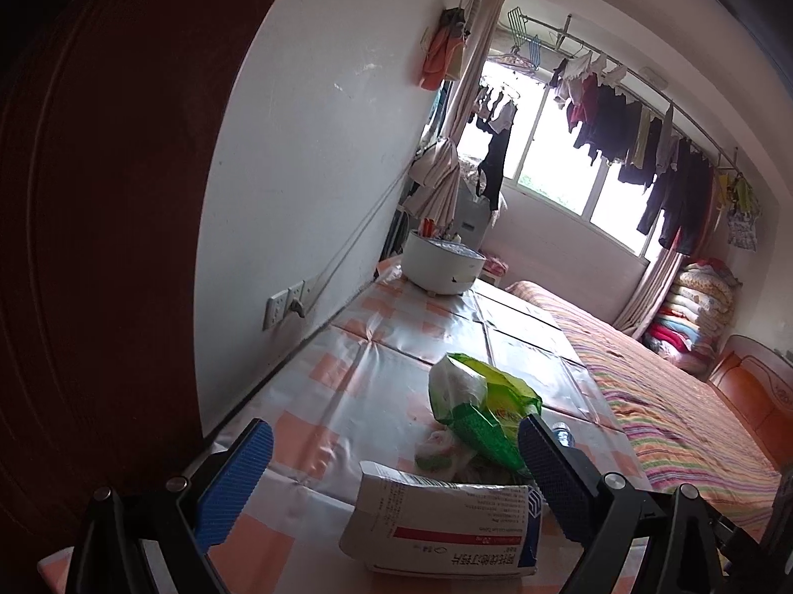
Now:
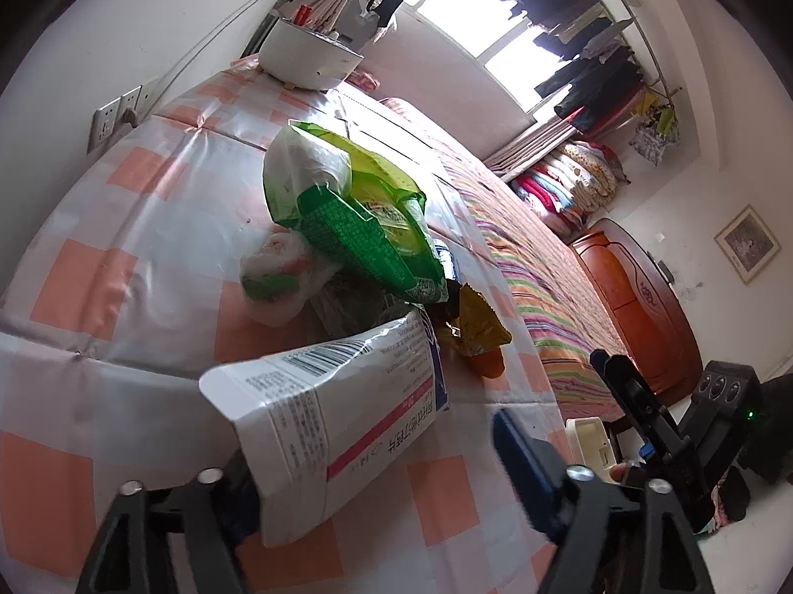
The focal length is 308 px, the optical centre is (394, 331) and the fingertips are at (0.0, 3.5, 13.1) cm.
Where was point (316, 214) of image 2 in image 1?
[463, 420]
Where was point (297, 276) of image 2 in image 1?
[450, 457]
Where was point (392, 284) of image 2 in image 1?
[508, 466]
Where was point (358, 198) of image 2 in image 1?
[491, 407]
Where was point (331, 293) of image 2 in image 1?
[473, 468]
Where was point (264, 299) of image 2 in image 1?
[428, 470]
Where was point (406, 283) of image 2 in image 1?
[517, 465]
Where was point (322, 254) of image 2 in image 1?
[466, 444]
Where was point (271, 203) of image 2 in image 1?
[434, 406]
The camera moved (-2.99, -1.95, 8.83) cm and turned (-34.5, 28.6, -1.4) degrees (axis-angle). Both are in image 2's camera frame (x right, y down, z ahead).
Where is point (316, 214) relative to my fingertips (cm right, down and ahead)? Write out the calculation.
In image 1: (463, 420)
Lens distortion: too large to triangulate
Depth by eye ≈ 12.9 cm
Right of the camera ≈ -3.5 cm
Down from the camera ≈ -5.3 cm
Offset = (right, down, depth) − fingertips = (-3.5, -5.3, 12.9) − (0.0, 3.5, 13.1) = (-3.5, -8.8, -0.2) cm
Between the fingers? no
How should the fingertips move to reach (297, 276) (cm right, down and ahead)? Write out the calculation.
In image 1: (450, 457)
Lens distortion: too large to triangulate
Depth by eye ≈ 13.4 cm
Right of the camera ≈ -4.4 cm
Down from the camera ≈ -2.5 cm
Offset = (right, down, depth) − fingertips = (-4.4, -2.5, 13.4) − (0.0, 3.5, 13.1) = (-4.4, -6.0, 0.3) cm
Between the fingers? no
